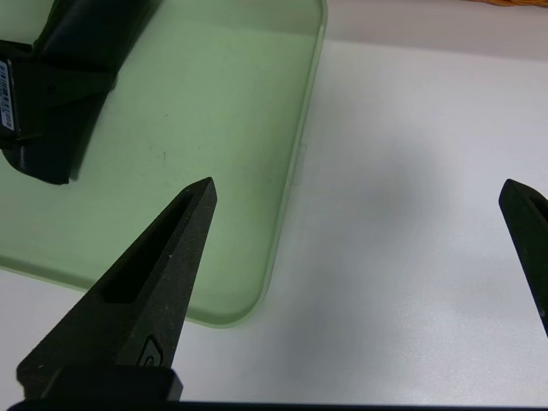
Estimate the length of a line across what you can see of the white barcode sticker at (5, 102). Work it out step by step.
Real size: about 4.2 cm
Edges: (0, 60), (8, 128)
Apparent size = sqrt((8 - 0)^2 + (128 - 60)^2) = 68 px
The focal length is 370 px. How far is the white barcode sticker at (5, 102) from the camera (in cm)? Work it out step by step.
Depth = focal length * real size / apparent size = 370 * 4.2 / 68 = 22.9 cm
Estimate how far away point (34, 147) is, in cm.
26.5
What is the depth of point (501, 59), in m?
0.263
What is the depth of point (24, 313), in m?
0.298
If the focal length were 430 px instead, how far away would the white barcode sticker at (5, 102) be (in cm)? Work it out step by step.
Depth = focal length * real size / apparent size = 430 * 4.2 / 68 = 26.6 cm
